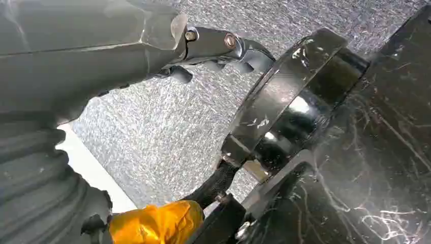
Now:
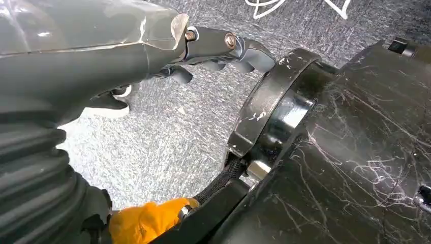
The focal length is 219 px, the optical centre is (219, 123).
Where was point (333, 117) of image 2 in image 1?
[349, 148]
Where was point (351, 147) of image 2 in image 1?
[364, 191]
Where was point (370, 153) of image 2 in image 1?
[386, 201]
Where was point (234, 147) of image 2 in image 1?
[228, 155]
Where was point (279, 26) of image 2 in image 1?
out of view
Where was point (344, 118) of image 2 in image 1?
[362, 151]
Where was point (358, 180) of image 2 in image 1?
[364, 233]
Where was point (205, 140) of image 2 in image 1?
[206, 91]
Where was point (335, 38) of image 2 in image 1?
out of view
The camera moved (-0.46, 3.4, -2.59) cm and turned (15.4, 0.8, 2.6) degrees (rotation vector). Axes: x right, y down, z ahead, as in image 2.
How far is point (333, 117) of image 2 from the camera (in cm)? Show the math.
Match in image 1: (349, 148)
Lens distortion: small
With the camera's turn undone = (349, 148) rotated by (-15.4, -0.8, -2.6) degrees = (356, 204)
Disparity in y = 204 - 117 = 87 px
Pixels from centre = 204 - 123 = 81 px
Depth = (focal length × move down - pixels from centre × move ahead) / disparity = (219 × 3.4 - 81 × (-2.59)) / 87 = (744.6 - (-209.79)) / 87 = 954.39 / 87 = 11.0 cm
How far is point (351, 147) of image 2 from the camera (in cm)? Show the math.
Match in image 1: (364, 191)
Lens distortion: small
With the camera's turn undone = (364, 191) rotated by (-15.4, -0.8, -2.6) degrees = (383, 254)
Disparity in y = 254 - 147 = 107 px
Pixels from centre = 254 - 123 = 131 px
Depth = (focal length × move down - pixels from centre × move ahead) / disparity = (219 × 3.4 - 131 × (-2.59)) / 107 = (744.6 - (-339.29)) / 107 = 1083.89 / 107 = 10.1 cm
